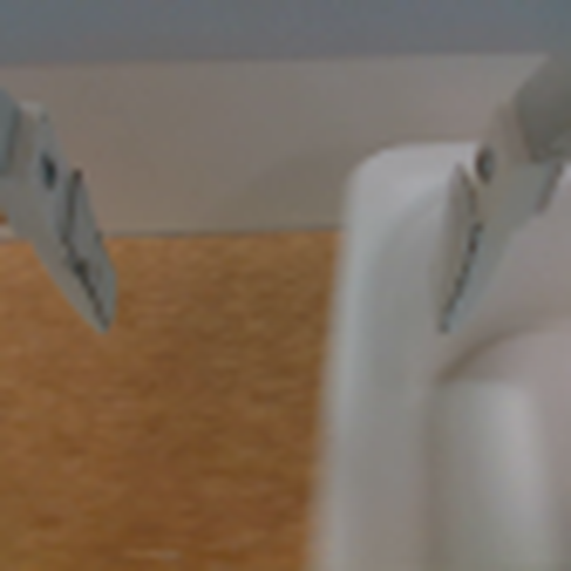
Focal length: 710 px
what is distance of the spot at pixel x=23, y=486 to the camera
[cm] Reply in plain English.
The spot at pixel x=23, y=486 appears at a camera distance of 32.0 centimetres.
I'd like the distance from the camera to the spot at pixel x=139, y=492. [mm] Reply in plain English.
The camera is separated from the spot at pixel x=139, y=492 by 308 millimetres.
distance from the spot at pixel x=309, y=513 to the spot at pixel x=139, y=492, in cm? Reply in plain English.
Going straight from the spot at pixel x=309, y=513 to the spot at pixel x=139, y=492 covers 7.5 centimetres.
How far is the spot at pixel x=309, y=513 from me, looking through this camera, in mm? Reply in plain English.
From where the picture was taken, the spot at pixel x=309, y=513 is about 288 millimetres away.
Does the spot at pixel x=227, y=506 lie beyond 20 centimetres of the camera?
yes
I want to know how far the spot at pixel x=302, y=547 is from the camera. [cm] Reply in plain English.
In this image, the depth of the spot at pixel x=302, y=547 is roughly 28.0 centimetres.
